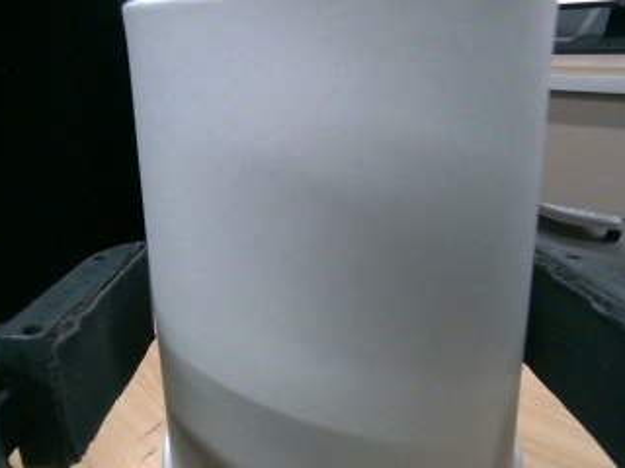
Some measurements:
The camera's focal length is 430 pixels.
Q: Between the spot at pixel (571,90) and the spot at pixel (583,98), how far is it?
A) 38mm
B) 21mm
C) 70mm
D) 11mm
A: A
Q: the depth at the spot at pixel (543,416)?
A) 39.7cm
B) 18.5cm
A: A
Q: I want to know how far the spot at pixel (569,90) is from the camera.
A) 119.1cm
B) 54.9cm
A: A
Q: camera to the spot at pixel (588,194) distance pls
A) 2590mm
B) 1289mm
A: B
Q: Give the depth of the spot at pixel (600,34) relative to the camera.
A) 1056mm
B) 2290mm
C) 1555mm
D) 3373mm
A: C
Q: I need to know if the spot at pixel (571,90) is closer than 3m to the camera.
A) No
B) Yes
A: B
